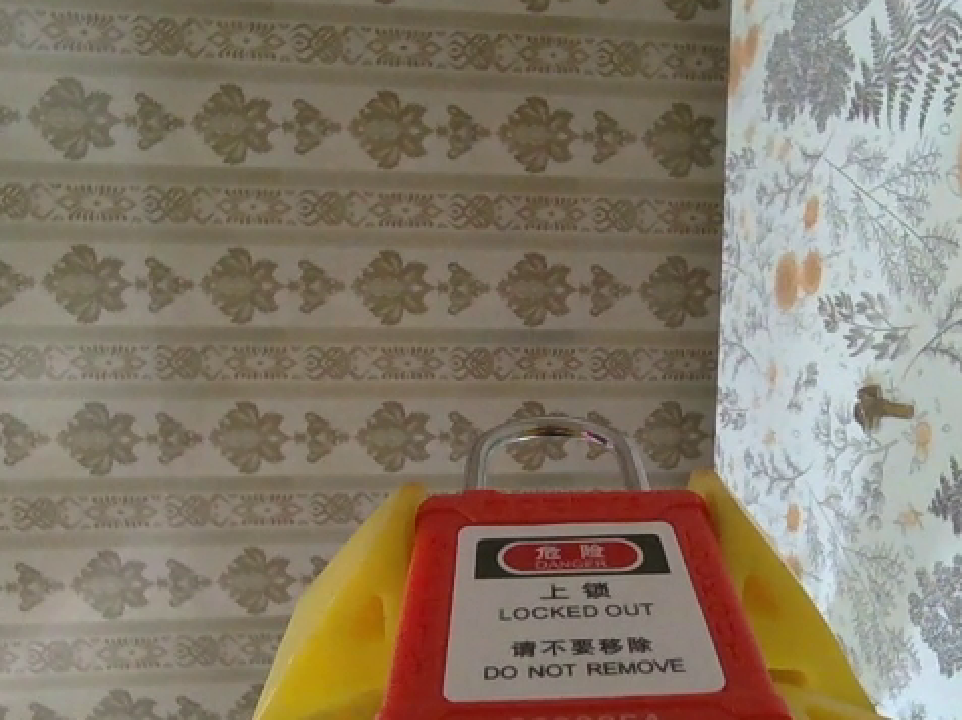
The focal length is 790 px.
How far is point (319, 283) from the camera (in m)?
0.73
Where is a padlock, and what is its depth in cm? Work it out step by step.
Location: (581, 660)
Edges: (393, 664), (758, 645)
Span in the image = √((758 - 393)² + (664 - 645)²) = 365 px
Physical span ≈ 3.6 cm
Distance from the camera = focal length · physical span / span in the image = 790 · 3.6 / 365 = 7.8 cm
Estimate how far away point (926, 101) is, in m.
0.38
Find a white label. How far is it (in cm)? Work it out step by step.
Location: (567, 610)
Edges: (452, 615), (698, 608)
Span in the image = √((698 - 452)² + (615 - 608)²) = 246 px
Physical span ≈ 2.6 cm
Distance from the camera = focal length · physical span / span in the image = 790 · 2.6 / 246 = 8.3 cm
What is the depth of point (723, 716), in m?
0.07
